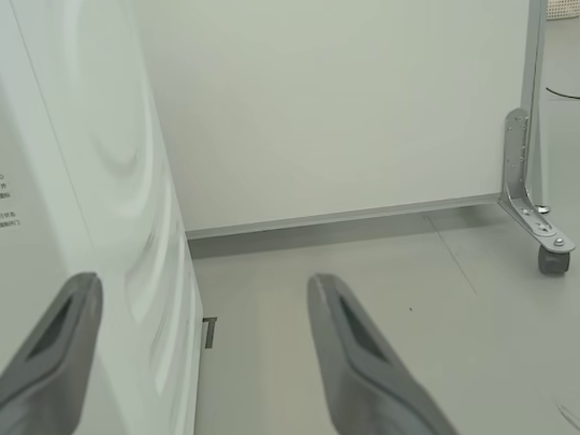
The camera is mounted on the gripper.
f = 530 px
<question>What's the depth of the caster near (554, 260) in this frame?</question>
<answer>~843 mm</answer>
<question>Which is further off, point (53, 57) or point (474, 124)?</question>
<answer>point (474, 124)</answer>
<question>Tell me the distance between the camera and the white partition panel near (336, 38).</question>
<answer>~802 mm</answer>
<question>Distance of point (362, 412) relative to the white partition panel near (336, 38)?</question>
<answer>~779 mm</answer>
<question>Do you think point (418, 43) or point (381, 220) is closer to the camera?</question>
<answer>point (418, 43)</answer>
